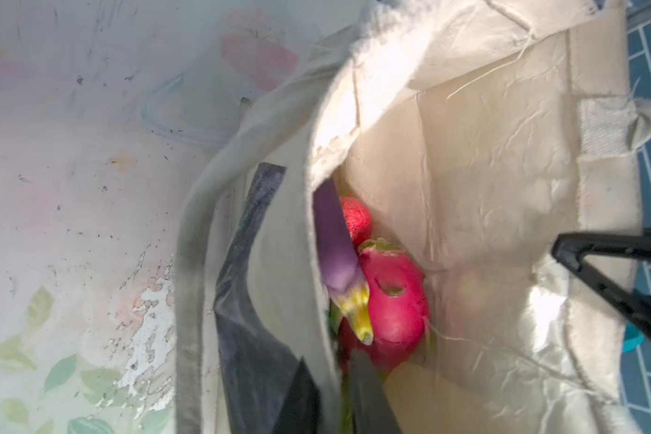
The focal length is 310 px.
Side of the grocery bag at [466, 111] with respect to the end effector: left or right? right
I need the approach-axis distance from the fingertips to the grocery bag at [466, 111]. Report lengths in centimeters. 20.7
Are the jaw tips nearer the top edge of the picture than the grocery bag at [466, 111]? no
